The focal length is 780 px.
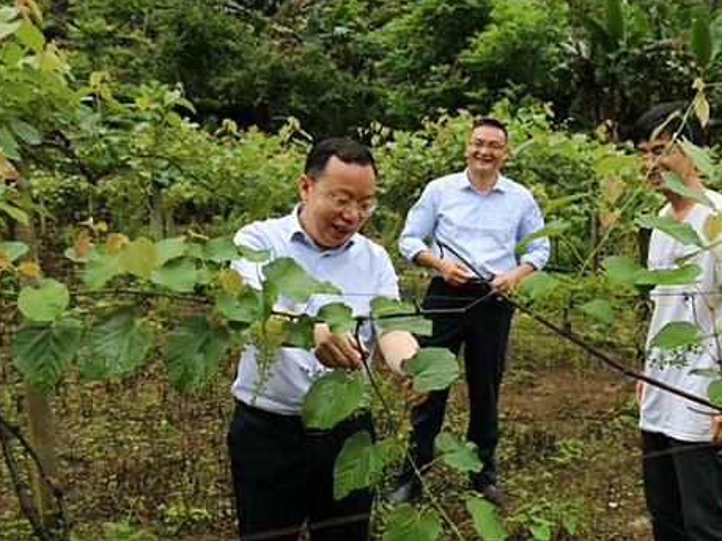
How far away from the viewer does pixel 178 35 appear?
52.2 feet

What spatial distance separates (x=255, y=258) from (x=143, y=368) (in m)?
4.35

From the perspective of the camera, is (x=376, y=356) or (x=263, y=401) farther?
(x=376, y=356)

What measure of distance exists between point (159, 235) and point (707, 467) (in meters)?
3.69

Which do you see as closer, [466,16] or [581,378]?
[581,378]

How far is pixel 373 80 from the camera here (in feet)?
56.8

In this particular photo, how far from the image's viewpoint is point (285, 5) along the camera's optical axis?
19203 millimetres

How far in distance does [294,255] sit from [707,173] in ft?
3.27

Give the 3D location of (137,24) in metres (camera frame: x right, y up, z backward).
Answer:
(-5.60, 6.18, -20.14)

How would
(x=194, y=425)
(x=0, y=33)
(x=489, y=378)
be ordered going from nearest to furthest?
(x=0, y=33) → (x=489, y=378) → (x=194, y=425)

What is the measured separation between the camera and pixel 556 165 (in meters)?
5.29

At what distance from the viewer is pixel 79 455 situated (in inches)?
152

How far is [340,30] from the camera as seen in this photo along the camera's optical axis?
702 inches

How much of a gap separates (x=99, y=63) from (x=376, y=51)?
5.98 metres

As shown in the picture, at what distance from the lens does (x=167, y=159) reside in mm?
2867

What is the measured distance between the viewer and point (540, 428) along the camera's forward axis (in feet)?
14.2

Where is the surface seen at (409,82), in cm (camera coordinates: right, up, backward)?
(104, 397, -1658)

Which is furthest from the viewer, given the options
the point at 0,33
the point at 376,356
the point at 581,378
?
the point at 581,378

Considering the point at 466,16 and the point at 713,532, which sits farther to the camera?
the point at 466,16

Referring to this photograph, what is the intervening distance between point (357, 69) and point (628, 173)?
1774cm

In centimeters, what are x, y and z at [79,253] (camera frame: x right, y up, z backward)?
(-40, 2, -113)

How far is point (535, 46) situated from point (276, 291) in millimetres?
14756

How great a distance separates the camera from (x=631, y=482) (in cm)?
367
